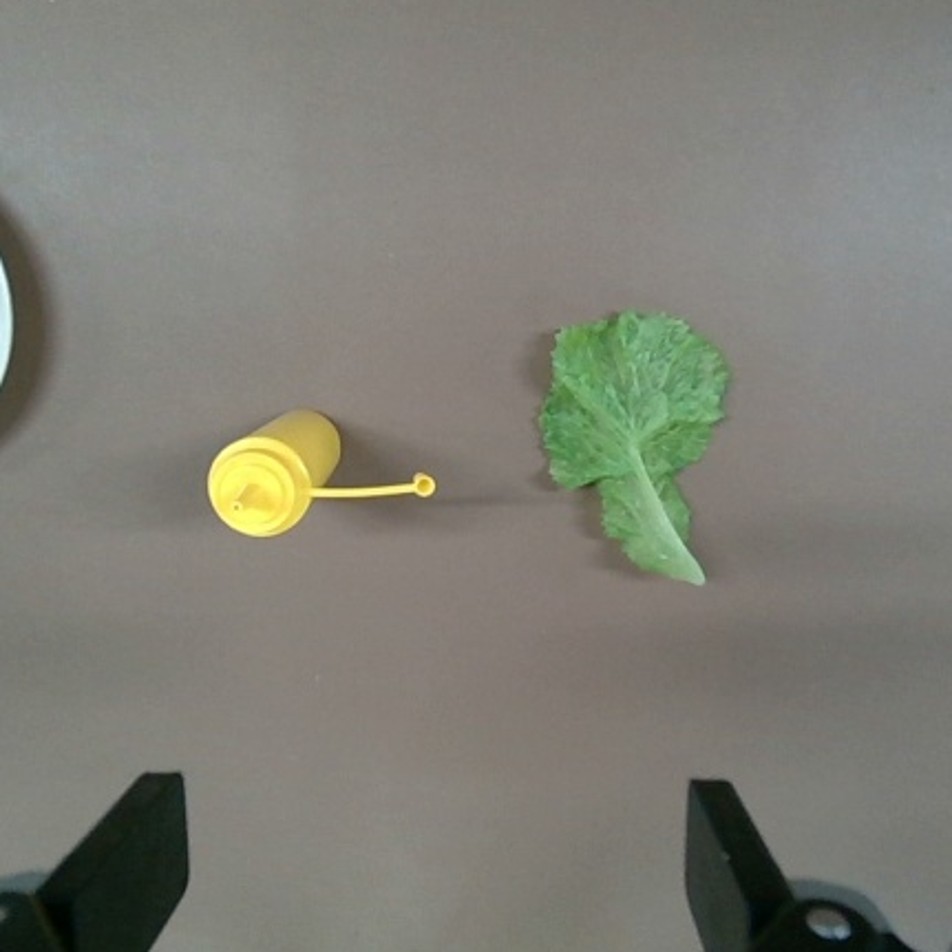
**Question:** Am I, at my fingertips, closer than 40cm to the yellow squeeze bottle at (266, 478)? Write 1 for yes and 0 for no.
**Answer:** 1

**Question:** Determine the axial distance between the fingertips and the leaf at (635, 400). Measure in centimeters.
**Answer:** about 36.5cm

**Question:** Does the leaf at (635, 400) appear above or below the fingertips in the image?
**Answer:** above

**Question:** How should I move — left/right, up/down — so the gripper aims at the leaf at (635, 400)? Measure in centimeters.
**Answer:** right 9.5cm, up 7.1cm

